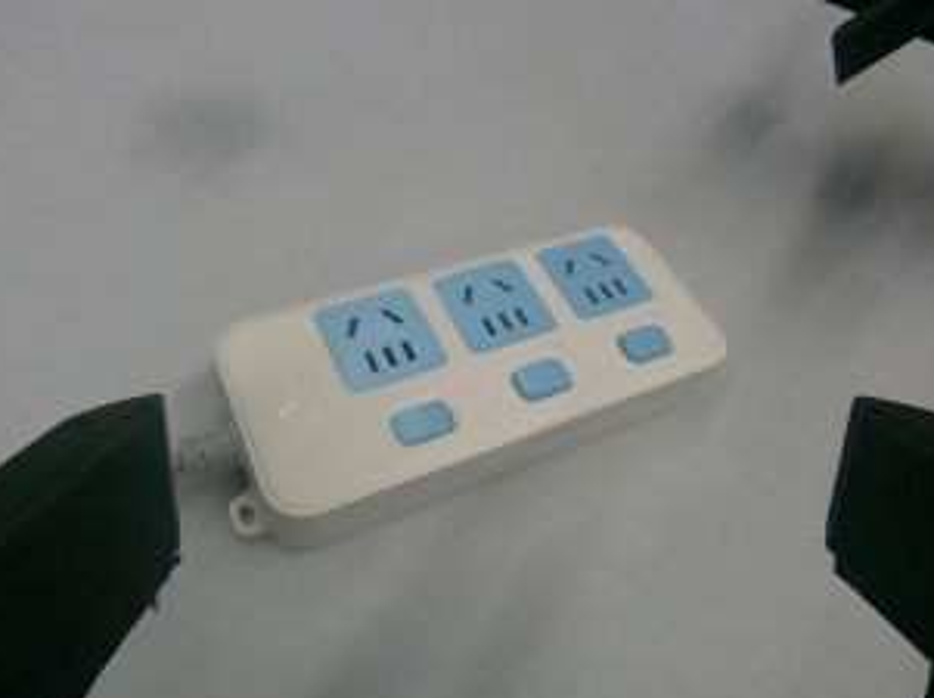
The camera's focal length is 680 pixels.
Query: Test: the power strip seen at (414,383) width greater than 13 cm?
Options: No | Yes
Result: No
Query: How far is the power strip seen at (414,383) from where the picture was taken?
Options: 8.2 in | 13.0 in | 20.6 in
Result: 8.2 in
